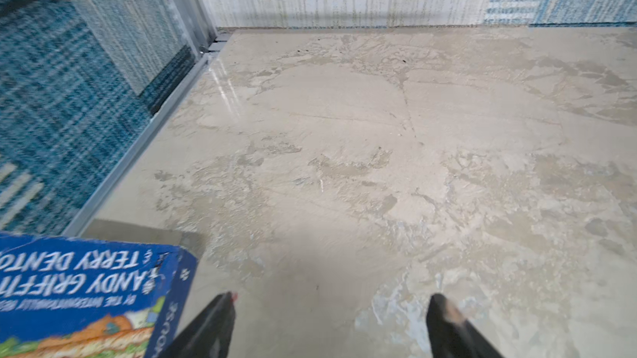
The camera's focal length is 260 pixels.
For the fingers to line up with the blue book at 76,298, the hand should shift 14.3 centimetres left.
The approach-axis offset between the TCP and the blue book at 76,298 is 3.9 centimetres.
